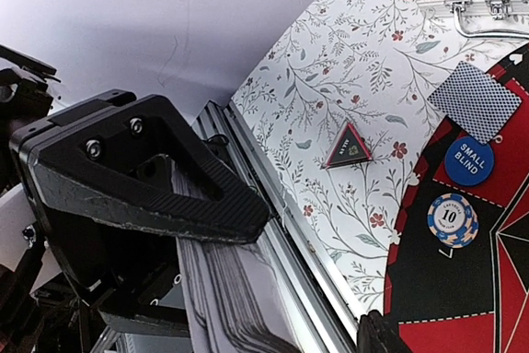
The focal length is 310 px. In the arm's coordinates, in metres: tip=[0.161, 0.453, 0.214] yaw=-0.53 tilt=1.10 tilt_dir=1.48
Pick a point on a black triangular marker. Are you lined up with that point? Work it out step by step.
Black triangular marker: pixel (350, 150)
Spot straight below the gripper: (300, 325)
Offset right in the image ≈ -0.078 m, ignoring height (the point only appears right of the landing spot because of the viewpoint)
Offset up in the image ≈ 0.184 m
Image right, in the arm's axes = (cos(yaw), sin(yaw)) = (cos(-0.53), sin(-0.53)) = (0.863, -0.506)
Image up, in the arm's axes = (-sin(yaw), cos(yaw)) = (0.506, 0.863)
Move = offset right · image right + offset up · image up = -0.078 · (0.863, -0.506) + 0.184 · (0.506, 0.863) = (0.026, 0.198) m
Target = tip + move = (0.161, 0.453) + (0.026, 0.198) = (0.187, 0.651) m
Length of the move = √(0.026² + 0.198²) = 0.200 m
Lined up (within 0.02 m)? 0.200 ≥ 0.02, so no
